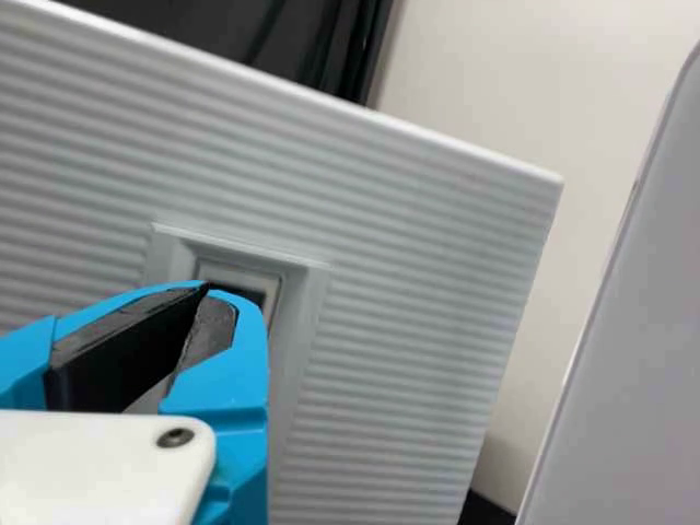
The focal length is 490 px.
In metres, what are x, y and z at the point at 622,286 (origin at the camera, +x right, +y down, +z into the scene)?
(0.104, 0.009, 0.189)

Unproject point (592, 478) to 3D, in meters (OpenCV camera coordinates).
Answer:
(0.095, 0.085, 0.195)

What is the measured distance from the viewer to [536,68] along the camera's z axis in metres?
0.588

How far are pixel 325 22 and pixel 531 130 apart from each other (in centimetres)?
31.3

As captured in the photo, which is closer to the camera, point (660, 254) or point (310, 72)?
point (660, 254)

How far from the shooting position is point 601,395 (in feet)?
0.635

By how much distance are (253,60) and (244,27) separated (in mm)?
41

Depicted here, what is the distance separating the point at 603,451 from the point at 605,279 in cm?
6.7

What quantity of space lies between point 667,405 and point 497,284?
4.22 inches

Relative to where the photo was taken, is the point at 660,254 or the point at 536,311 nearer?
the point at 660,254

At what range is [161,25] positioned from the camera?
0.623m

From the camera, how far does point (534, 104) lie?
59.0 centimetres

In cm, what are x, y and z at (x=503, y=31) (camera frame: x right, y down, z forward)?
(18.8, -28.2, 60.7)

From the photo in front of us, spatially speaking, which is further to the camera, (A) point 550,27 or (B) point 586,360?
(A) point 550,27

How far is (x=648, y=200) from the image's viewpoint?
0.609 ft

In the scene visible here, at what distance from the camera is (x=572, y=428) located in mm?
198

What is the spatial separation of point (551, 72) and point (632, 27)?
9.0cm

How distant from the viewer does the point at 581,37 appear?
0.563 meters

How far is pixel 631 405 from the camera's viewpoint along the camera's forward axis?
0.189m

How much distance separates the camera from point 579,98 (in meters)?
0.562

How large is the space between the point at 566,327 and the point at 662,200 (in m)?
0.377
